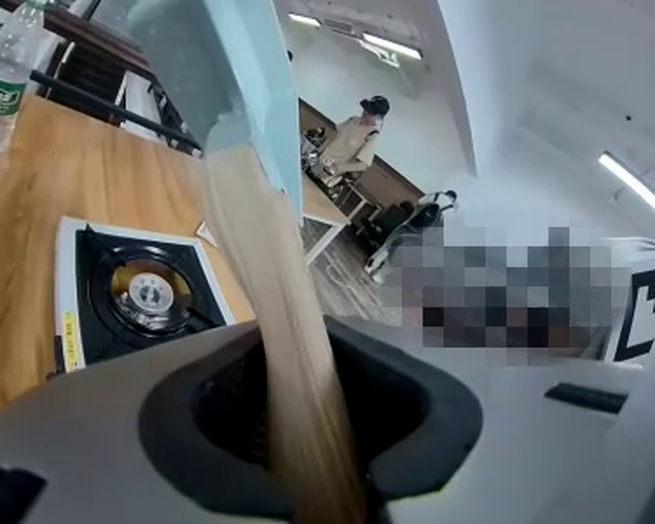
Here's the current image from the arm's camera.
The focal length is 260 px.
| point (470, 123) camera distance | 2.18 metres |
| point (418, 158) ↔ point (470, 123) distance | 1.99 metres |
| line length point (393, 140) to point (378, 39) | 1.75 metres |
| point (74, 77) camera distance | 2.39 metres |
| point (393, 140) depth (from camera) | 4.28 metres |
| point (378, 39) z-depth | 3.10 metres |
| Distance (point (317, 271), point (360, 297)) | 0.62 metres |
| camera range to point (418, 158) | 4.12 metres |
